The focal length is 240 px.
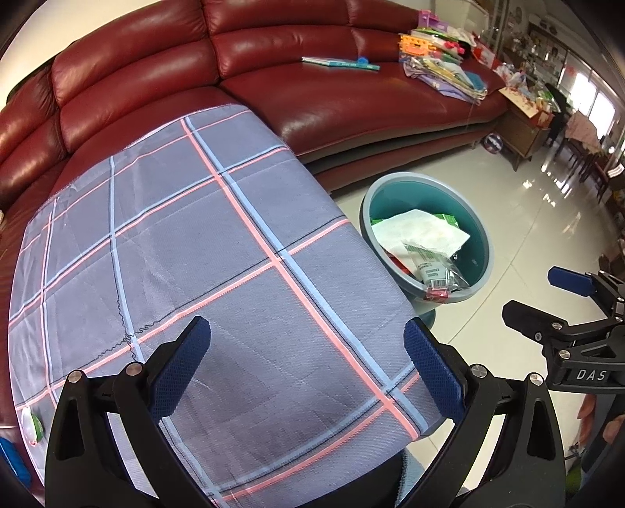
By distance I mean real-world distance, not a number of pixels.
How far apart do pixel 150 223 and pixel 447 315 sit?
82.7 cm

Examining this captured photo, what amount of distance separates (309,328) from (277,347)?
32 millimetres

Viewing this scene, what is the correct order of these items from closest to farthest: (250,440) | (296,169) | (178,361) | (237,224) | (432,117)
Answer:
(178,361) → (250,440) → (237,224) → (296,169) → (432,117)

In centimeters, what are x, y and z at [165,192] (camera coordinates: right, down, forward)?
(-18.8, -8.4, 27.5)

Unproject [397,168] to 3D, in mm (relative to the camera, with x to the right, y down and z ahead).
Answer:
(445, -419, 1056)

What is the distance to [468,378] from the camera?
61 mm

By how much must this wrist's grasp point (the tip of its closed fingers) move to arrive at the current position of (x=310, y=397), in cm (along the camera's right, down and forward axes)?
(0.4, 7.6, 3.2)

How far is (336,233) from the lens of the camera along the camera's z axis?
9.53 inches

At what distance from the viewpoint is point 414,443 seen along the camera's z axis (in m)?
0.475

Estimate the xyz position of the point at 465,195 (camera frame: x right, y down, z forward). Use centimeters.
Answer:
(80.9, -29.8, 99.5)

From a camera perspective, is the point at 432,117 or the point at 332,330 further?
the point at 432,117

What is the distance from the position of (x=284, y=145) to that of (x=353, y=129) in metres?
0.347

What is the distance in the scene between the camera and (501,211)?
37.86 inches

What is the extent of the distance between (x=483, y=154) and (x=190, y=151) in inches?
71.13

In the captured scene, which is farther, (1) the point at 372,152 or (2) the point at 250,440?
(1) the point at 372,152

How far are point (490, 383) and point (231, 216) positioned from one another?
0.846 feet

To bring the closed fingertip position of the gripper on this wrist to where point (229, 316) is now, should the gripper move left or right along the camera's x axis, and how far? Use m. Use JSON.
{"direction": "left", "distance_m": 0.065}

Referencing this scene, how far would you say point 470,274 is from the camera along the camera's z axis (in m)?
0.333

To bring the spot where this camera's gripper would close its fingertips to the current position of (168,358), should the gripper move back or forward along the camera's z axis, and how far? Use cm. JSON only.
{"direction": "back", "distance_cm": 5.7}

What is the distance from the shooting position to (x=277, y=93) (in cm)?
58.5

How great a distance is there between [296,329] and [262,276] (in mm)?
58

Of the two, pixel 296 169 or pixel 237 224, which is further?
pixel 296 169

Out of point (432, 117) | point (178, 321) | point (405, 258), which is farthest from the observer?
point (432, 117)

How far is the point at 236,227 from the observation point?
244 millimetres

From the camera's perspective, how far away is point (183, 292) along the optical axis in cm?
20.4

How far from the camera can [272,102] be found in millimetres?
556

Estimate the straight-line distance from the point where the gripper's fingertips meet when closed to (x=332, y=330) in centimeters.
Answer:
7.1
